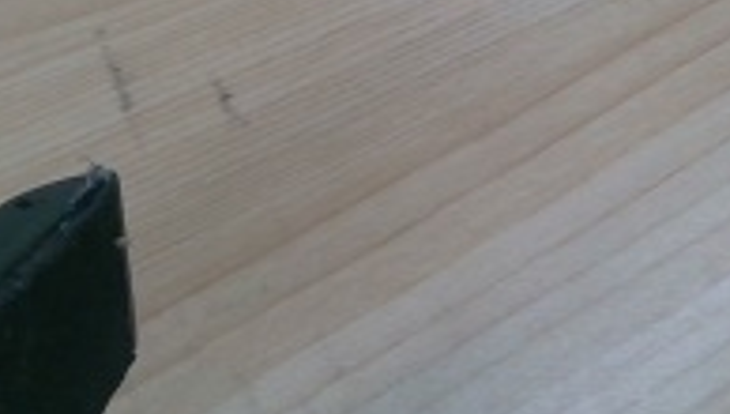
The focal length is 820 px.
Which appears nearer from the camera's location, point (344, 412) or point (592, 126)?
point (344, 412)

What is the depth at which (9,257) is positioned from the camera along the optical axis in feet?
0.241

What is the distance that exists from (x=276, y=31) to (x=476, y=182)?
0.062 meters

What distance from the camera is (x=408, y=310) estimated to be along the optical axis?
0.486 feet

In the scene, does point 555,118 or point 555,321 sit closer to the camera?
point 555,321

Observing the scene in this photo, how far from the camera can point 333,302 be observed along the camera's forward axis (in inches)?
5.95

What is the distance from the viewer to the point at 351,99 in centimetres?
17.5

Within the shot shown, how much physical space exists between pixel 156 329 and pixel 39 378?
0.078 m

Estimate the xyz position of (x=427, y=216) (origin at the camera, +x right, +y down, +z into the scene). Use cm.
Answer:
(1.2, 0.2, 15.8)

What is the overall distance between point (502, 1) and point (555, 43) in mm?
17

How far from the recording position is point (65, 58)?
19.3 centimetres

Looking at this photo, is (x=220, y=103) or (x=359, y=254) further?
(x=220, y=103)

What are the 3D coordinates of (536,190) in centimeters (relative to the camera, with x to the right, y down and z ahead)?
(3.4, -0.3, 15.8)

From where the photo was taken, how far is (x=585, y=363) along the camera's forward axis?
0.139 m

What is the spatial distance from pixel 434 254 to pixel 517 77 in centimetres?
4.6

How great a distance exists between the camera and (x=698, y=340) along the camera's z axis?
13.8cm

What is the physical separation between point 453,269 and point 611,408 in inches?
1.44

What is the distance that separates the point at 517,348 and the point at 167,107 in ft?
0.303

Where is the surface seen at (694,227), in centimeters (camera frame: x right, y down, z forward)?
(6.1, 0.4, 14.9)

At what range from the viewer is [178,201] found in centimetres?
16.7

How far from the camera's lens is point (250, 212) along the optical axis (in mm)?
164
